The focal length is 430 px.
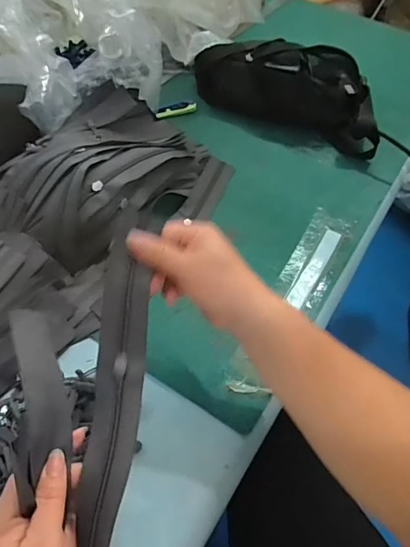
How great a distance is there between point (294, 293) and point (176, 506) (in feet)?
0.819

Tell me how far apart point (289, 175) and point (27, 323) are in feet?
1.382

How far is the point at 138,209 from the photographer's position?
1.690 feet

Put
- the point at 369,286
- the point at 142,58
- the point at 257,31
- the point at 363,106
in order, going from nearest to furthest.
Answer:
the point at 142,58
the point at 363,106
the point at 257,31
the point at 369,286

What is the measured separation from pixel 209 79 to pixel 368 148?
276mm

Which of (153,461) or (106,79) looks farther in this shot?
(106,79)

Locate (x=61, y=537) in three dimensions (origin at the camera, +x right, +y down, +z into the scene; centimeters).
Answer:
(-9.3, 17.2, 27.7)

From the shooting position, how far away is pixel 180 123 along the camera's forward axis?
640 millimetres

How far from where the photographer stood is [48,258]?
0.454 m

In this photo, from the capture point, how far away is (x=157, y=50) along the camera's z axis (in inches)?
22.37

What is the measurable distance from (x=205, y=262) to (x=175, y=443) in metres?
0.170

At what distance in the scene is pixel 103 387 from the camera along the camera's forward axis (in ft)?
1.118

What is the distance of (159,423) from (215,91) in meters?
0.527

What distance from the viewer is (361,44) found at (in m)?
0.817

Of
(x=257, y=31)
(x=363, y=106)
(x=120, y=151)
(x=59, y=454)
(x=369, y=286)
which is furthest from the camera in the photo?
(x=369, y=286)

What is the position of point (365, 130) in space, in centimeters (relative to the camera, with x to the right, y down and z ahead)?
(23.4, -20.8, 61.8)

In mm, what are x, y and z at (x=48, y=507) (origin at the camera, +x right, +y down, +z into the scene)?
(-105, 156, 284)

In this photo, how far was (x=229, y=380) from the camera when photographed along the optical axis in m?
0.422

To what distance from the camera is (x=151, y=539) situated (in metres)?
0.343

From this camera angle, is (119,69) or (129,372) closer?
(129,372)

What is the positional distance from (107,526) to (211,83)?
631 mm

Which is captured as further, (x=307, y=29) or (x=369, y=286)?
(x=369, y=286)

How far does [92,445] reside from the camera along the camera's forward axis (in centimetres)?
32.7
